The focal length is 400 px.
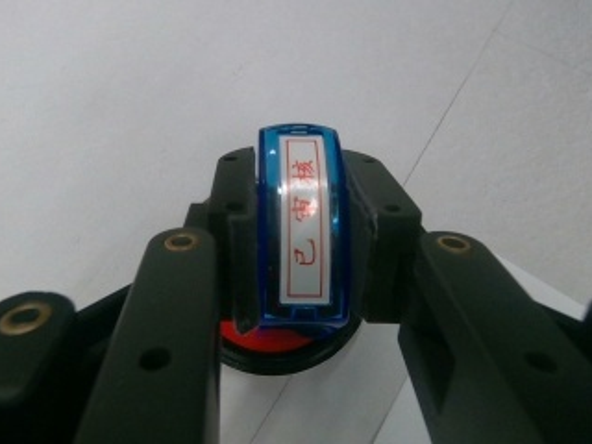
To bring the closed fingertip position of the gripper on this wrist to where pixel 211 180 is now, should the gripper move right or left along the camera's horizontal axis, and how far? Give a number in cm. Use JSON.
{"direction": "left", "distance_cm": 3.1}

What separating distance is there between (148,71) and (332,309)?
14.1 cm

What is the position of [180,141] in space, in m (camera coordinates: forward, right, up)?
(0.163, -0.048, 0.033)

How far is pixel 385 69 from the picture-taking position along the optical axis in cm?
18.0

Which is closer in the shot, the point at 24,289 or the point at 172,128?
the point at 24,289

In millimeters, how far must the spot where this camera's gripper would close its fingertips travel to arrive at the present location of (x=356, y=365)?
67

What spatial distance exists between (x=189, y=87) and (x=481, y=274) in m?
0.144

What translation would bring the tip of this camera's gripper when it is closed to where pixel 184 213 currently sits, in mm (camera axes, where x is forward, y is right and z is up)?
(46, -41, -1)

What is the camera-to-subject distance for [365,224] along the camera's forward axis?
84 mm

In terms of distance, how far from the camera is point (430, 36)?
0.613 ft

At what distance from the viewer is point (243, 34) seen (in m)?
0.182

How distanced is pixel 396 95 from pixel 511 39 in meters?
0.063

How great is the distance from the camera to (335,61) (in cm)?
18.0

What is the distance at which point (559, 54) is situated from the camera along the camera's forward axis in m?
0.187

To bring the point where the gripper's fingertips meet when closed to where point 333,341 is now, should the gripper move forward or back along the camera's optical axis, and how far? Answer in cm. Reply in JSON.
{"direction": "forward", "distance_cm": 2.3}

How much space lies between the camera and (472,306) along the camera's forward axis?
6.3 cm

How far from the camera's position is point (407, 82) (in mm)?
178

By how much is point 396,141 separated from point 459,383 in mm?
121

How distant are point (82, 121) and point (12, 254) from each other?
61 mm

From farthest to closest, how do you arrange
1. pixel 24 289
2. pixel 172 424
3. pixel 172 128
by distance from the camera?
pixel 172 128 > pixel 24 289 > pixel 172 424

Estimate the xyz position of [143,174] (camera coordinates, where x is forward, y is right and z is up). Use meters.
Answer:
(0.158, -0.062, 0.019)

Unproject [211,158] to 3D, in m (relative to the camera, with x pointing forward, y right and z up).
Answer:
(0.162, -0.034, 0.026)

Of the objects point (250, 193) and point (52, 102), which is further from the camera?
point (52, 102)

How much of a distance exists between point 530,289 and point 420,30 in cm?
12.1

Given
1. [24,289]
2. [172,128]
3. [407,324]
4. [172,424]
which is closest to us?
[172,424]

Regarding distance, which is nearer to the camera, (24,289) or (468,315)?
(468,315)

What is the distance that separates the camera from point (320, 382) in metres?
0.137
